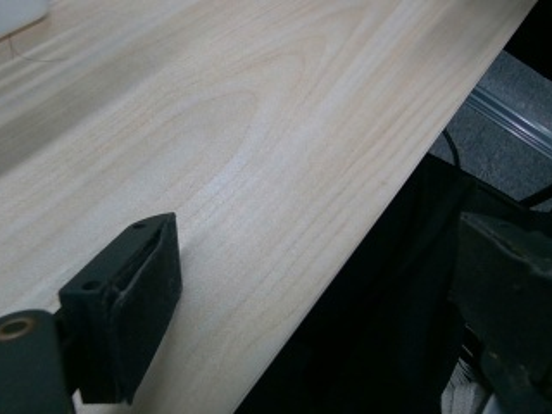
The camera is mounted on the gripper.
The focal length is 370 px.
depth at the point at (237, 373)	9.3cm.
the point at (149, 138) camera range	11.9cm.
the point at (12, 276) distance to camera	9.5cm.
